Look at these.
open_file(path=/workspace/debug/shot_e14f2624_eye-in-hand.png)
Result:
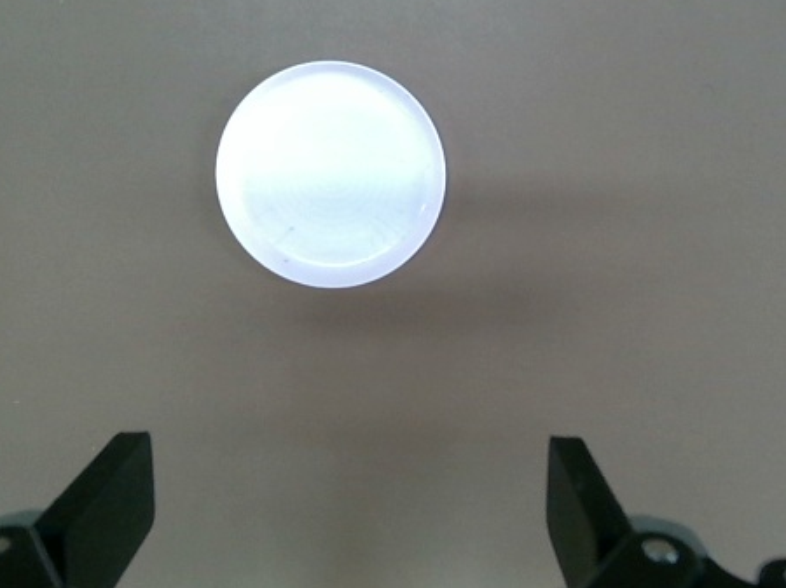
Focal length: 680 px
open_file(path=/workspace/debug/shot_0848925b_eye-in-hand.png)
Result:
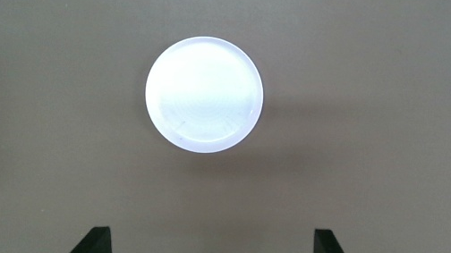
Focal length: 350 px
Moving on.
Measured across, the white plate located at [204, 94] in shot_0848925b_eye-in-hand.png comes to 7 in.
